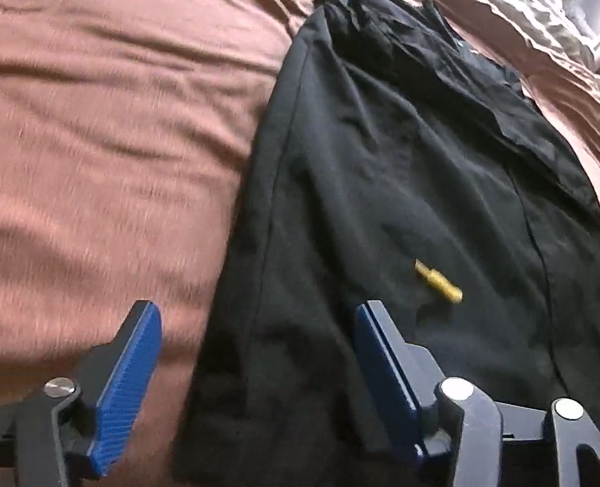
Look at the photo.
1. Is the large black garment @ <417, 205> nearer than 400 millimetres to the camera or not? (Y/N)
Y
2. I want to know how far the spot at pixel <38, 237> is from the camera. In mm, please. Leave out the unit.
136
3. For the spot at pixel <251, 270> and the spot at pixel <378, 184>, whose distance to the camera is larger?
spot at pixel <378, 184>
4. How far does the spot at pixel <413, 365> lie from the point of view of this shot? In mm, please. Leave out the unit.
89
